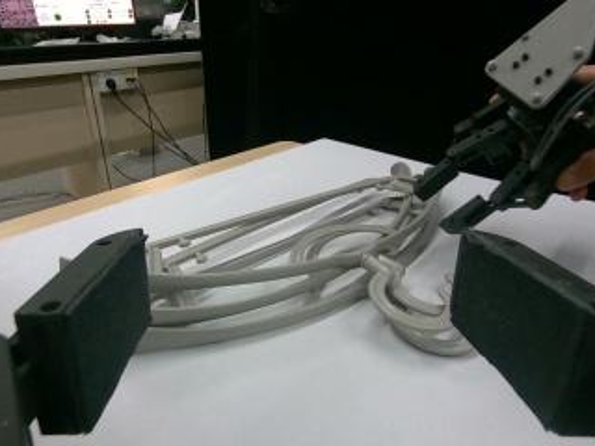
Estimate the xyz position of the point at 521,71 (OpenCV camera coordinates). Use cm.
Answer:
(15.7, -10.7, 29.5)

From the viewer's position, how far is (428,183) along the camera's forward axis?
0.37 metres

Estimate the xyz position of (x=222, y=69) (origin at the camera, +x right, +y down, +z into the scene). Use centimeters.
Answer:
(-28.0, -56.8, 147.3)

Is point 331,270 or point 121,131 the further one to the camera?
point 121,131

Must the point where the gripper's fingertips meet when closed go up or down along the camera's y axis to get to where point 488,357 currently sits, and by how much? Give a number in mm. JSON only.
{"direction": "down", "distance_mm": 22}

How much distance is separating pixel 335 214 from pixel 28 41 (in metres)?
1.87

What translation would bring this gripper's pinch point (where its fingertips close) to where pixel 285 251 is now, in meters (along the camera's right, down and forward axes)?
(-0.014, 0.021, 0.280)

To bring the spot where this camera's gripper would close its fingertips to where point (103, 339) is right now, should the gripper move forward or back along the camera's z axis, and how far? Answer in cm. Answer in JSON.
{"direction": "back", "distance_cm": 4.2}

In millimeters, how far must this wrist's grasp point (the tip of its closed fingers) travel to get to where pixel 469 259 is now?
42

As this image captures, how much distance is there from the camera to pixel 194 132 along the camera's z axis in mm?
1929

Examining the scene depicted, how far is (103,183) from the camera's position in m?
1.72

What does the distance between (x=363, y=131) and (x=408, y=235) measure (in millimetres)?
900

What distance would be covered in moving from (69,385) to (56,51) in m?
1.23

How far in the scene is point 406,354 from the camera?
282 millimetres

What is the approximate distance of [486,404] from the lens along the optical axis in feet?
0.81

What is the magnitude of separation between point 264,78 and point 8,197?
162.9 cm

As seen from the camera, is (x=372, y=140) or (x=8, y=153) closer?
(x=372, y=140)

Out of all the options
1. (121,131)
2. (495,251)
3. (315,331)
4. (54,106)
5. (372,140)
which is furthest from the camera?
(121,131)

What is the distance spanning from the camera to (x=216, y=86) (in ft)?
4.92

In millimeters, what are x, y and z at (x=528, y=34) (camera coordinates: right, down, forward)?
(160, -131, 291)

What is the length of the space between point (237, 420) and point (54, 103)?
1642mm

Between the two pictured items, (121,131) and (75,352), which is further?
(121,131)

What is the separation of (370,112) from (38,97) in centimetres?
121.5

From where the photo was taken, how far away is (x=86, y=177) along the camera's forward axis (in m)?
1.80

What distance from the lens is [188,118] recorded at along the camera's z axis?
1881 millimetres

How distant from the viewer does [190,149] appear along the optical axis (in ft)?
6.64

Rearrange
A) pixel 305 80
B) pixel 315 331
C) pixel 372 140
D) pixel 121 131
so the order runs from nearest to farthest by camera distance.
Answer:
pixel 315 331 < pixel 372 140 < pixel 305 80 < pixel 121 131
